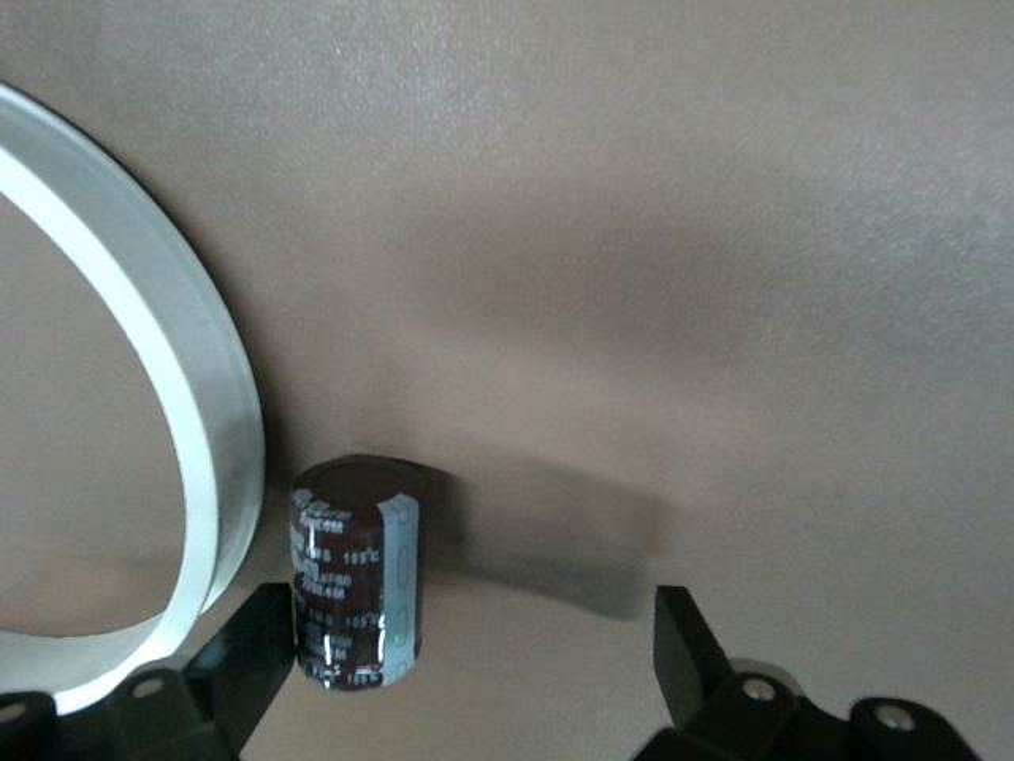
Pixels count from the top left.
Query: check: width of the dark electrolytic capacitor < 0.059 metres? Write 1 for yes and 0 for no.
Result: 1
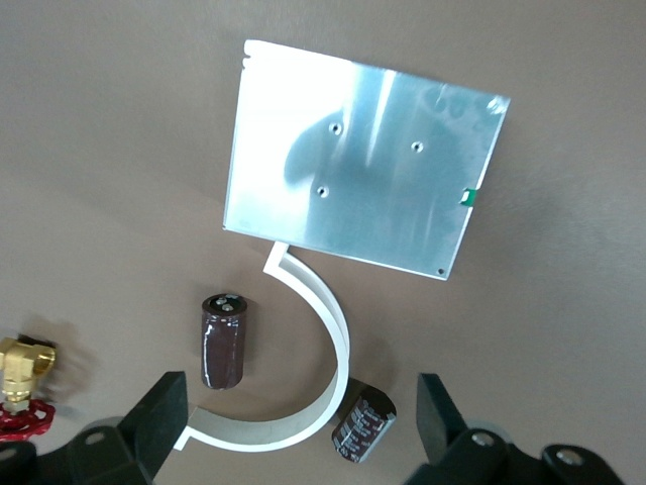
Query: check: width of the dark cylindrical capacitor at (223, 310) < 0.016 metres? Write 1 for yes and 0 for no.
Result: 0
